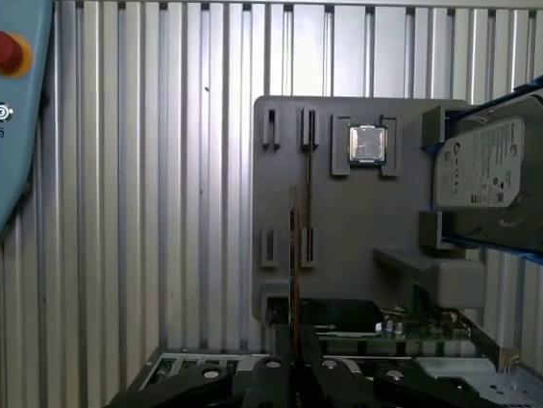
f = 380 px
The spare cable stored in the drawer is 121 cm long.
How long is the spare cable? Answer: The spare cable is 121 cm long.
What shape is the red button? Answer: Round
Next: the point at (376, 22) or the point at (369, 332), which is closer to the camera? Answer: point at (369, 332)
Tell me if the point at (301, 60) is beyond 200 millimeters from the camera. Answer: Yes.
I want to know how far the red stop button at (1, 48) is from the camera. Give it in mm. Just the number. Answer: 309
From the camera, how far is the point at (260, 389) (mm)? Just the number. Answer: 93
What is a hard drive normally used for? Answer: It is used for storing computer data.
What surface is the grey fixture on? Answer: A ribbed metal surface
